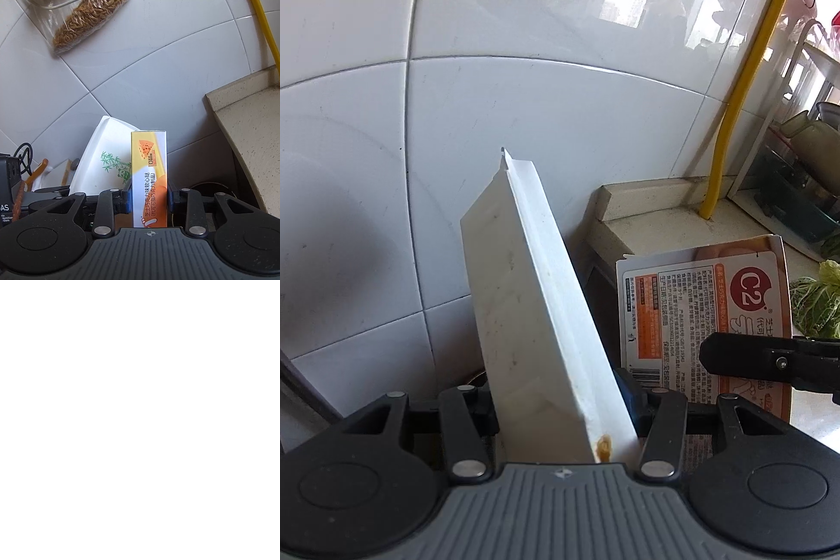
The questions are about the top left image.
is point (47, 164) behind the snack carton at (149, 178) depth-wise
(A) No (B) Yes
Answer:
B
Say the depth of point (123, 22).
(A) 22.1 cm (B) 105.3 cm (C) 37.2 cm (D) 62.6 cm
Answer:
A
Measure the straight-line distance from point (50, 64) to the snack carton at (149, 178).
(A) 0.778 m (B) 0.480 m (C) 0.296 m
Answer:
C
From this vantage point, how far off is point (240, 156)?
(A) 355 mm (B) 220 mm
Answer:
B
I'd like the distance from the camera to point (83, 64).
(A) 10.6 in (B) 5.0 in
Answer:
A
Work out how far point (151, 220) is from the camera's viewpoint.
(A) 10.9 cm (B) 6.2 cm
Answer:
A
